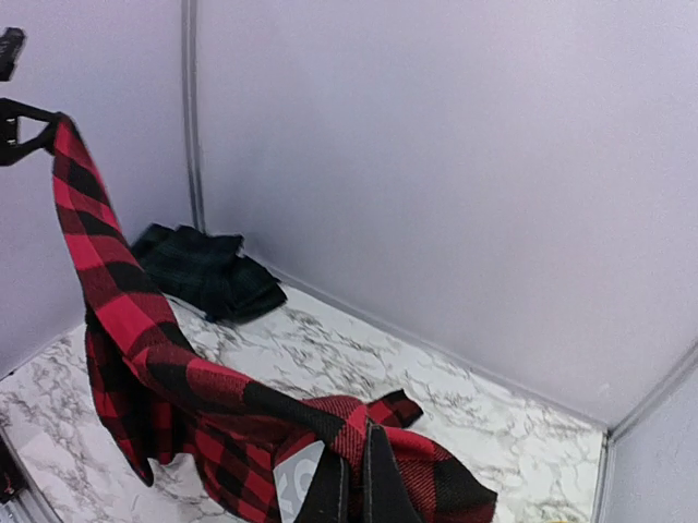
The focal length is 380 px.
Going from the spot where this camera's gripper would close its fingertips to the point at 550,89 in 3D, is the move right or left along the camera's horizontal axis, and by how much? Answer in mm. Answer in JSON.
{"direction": "right", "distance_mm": 302}

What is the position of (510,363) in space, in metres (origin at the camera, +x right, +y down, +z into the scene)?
(0.354, 0.217, 0.706)

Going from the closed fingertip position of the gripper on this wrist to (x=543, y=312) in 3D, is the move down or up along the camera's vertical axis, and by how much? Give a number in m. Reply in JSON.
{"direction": "down", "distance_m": 0.046}

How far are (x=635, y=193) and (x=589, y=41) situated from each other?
9.16 inches

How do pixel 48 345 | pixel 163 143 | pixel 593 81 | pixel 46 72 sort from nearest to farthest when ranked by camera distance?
pixel 593 81 < pixel 46 72 < pixel 48 345 < pixel 163 143

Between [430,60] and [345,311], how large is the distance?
55.6cm

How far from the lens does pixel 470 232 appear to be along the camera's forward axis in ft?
2.06

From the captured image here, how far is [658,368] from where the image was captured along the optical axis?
0.52 metres

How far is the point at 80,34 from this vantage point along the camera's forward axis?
506 millimetres

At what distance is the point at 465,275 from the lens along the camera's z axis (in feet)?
2.21

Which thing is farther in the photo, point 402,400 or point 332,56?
point 402,400

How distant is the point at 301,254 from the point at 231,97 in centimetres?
39.7

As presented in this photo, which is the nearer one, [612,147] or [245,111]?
[612,147]

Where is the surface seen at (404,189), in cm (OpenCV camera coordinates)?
(11.4, -12.5, 65.8)

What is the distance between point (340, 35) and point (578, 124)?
0.41 m

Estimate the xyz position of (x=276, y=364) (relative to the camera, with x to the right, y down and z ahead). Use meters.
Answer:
(-0.124, 0.206, 0.708)

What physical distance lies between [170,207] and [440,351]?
76.3 cm

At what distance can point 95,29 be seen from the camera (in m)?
0.53

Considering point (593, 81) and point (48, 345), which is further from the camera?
point (48, 345)

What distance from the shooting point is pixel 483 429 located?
0.62 meters

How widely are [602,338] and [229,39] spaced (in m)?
0.95

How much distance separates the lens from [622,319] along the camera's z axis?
531mm

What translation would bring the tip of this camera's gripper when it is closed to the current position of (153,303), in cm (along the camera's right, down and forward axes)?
(-10.8, -2.6, 10.3)

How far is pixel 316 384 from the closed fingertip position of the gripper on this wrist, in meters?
0.62

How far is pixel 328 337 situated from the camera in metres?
0.78

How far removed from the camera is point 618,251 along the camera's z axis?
1.611ft

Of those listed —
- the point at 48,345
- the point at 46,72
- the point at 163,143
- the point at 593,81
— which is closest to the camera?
the point at 593,81
